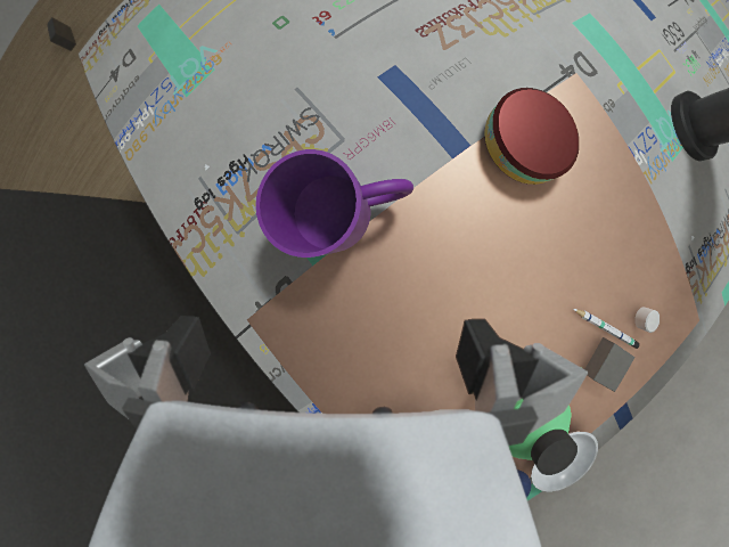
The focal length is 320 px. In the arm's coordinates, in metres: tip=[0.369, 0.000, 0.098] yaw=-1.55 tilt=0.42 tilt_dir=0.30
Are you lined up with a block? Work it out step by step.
Block: pixel (608, 364)
Going straight down, the gripper lands at: (365, 284)
Gap right in the image ≈ 0.247 m
Gap up in the image ≈ -0.074 m
Image right, in the arm's axes = (cos(yaw), sin(yaw)) = (cos(-1.55), sin(-1.55)) = (0.021, -1.000)
Image up, in the arm's axes = (-sin(yaw), cos(yaw)) = (1.000, 0.021)
Move = gap right · image right + gap up · image up = 0.247 · (0.021, -1.000) + (-0.074) · (1.000, 0.021) = (-0.069, -0.249) m
New position = tip + move = (0.369, 0.000) + (-0.069, -0.249) = (0.300, -0.249) m
Length of the move = √((-0.069)² + (-0.249)²) = 0.258 m
Lined up (within 0.02 m)? 0.258 ≥ 0.02, so no
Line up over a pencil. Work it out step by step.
Pencil: pixel (607, 328)
Going straight down, the gripper lands at: (365, 284)
Gap right in the image ≈ 0.249 m
Gap up in the image ≈ -0.042 m
Image right, in the arm's axes = (cos(yaw), sin(yaw)) = (cos(-1.55), sin(-1.55)) = (0.021, -1.000)
Image up, in the arm's axes = (-sin(yaw), cos(yaw)) = (1.000, 0.021)
Move = gap right · image right + gap up · image up = 0.249 · (0.021, -1.000) + (-0.042) · (1.000, 0.021) = (-0.037, -0.250) m
New position = tip + move = (0.369, 0.000) + (-0.037, -0.250) = (0.332, -0.250) m
Length of the move = √((-0.037)² + (-0.250)²) = 0.253 m
Lined up before the move (within 0.02 m)? 0.253 ≥ 0.02, so no
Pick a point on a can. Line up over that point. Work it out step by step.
Can: pixel (532, 136)
Going straight down, the gripper lands at: (365, 284)
Gap right in the image ≈ 0.141 m
Gap up in the image ≈ 0.130 m
Image right, in the arm's axes = (cos(yaw), sin(yaw)) = (cos(-1.55), sin(-1.55)) = (0.021, -1.000)
Image up, in the arm's axes = (-sin(yaw), cos(yaw)) = (1.000, 0.021)
Move = gap right · image right + gap up · image up = 0.141 · (0.021, -1.000) + 0.130 · (1.000, 0.021) = (0.133, -0.138) m
New position = tip + move = (0.369, 0.000) + (0.133, -0.138) = (0.502, -0.138) m
Length of the move = √(0.133² + (-0.138)²) = 0.192 m
Lined up before the move (within 0.02 m)? 0.192 ≥ 0.02, so no
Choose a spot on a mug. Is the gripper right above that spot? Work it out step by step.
Mug: pixel (319, 203)
Going straight down, the gripper lands at: (365, 284)
Gap right in the image ≈ -0.042 m
Gap up in the image ≈ 0.072 m
Image right, in the arm's axes = (cos(yaw), sin(yaw)) = (cos(-1.55), sin(-1.55)) = (0.021, -1.000)
Image up, in the arm's axes = (-sin(yaw), cos(yaw)) = (1.000, 0.021)
Move = gap right · image right + gap up · image up = -0.042 · (0.021, -1.000) + 0.072 · (1.000, 0.021) = (0.071, 0.044) m
New position = tip + move = (0.369, 0.000) + (0.071, 0.044) = (0.440, 0.044) m
Length of the move = √(0.071² + 0.044²) = 0.084 m
Lined up (within 0.02 m)? 0.084 ≥ 0.02, so no
